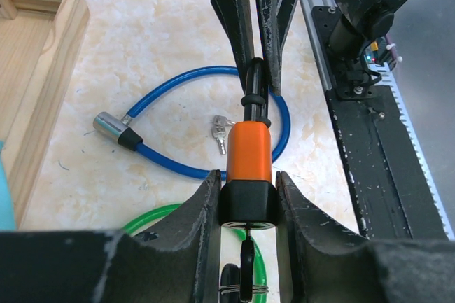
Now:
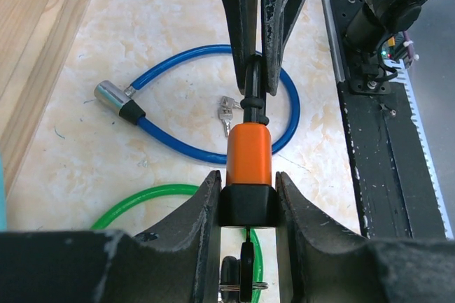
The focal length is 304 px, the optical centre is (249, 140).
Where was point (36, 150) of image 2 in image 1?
[43, 183]
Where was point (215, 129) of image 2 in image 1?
[211, 147]
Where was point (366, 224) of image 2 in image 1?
[364, 226]
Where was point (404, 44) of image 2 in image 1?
[387, 47]
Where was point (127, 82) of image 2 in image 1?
[123, 111]
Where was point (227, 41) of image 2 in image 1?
[215, 63]
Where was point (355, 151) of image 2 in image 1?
[347, 156]
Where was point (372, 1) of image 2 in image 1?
[347, 11]
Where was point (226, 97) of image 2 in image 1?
[218, 116]
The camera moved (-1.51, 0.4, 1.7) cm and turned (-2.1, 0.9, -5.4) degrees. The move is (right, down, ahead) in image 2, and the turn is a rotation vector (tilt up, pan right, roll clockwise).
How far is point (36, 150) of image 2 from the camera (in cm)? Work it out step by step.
In image 1: (43, 183)
Lens distortion: small
Corrected for the turn = (43, 183) rotated by (2.1, -0.9, 5.4) degrees = (34, 152)
Shift in x = 34 - 36 = -2 px, too small to triangulate
Estimated depth: about 32.7 cm
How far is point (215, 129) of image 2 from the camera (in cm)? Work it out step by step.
In image 1: (211, 147)
Lens distortion: small
Corrected for the turn = (211, 147) rotated by (2.1, -0.9, 5.4) degrees = (206, 132)
Shift in x = 206 - 215 = -9 px, too small to triangulate
Estimated depth: about 38.6 cm
